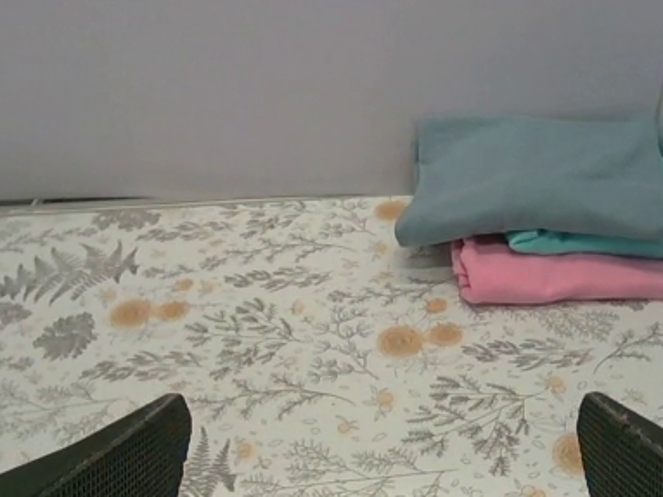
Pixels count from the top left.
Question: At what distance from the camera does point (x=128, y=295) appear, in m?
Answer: 0.687 metres

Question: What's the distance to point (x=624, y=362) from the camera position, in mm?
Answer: 537 millimetres

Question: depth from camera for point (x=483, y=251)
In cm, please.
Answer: 61.6 centimetres

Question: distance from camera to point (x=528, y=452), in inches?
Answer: 18.9 inches

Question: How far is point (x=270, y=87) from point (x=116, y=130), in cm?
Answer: 19.1 centimetres

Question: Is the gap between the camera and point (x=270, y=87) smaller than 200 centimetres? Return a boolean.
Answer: true

